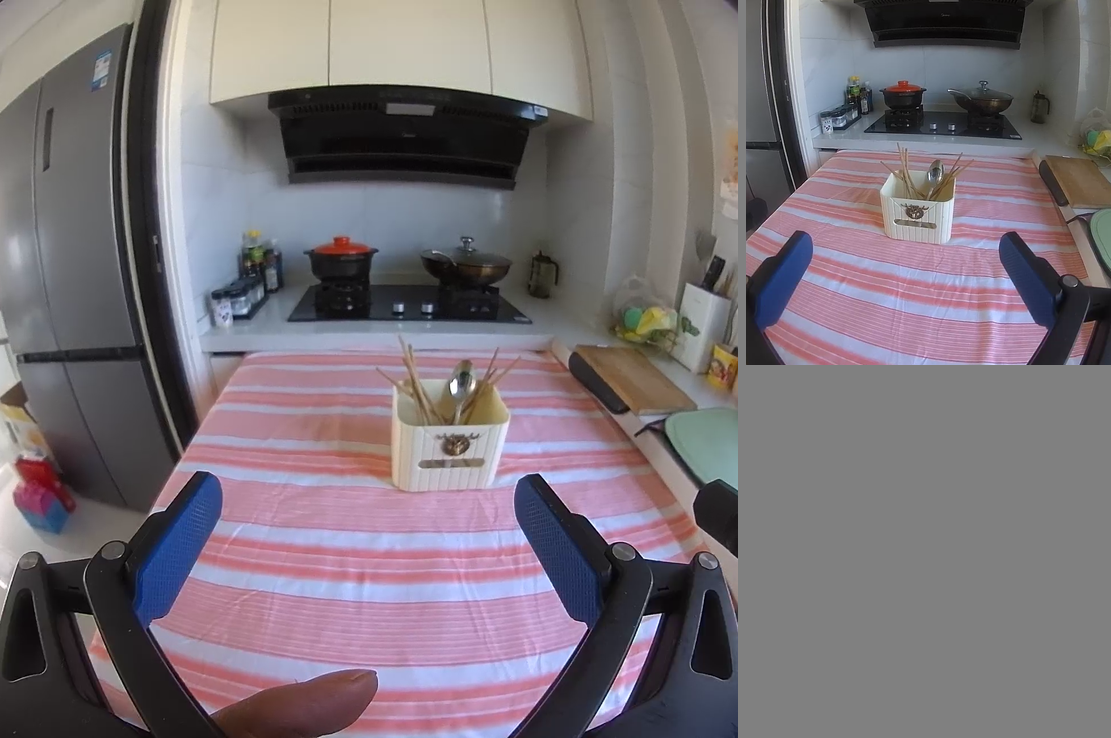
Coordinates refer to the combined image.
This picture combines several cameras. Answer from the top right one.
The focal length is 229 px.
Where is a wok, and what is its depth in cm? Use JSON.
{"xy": [983, 100], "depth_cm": 98.0}
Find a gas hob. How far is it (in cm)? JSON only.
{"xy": [942, 127], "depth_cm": 110.6}
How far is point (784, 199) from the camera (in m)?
1.220
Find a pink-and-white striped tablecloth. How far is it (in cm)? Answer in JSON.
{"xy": [909, 297], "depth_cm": 38.2}
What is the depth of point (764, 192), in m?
1.257
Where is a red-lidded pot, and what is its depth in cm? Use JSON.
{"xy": [903, 95], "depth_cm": 111.7}
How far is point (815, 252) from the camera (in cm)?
48.7
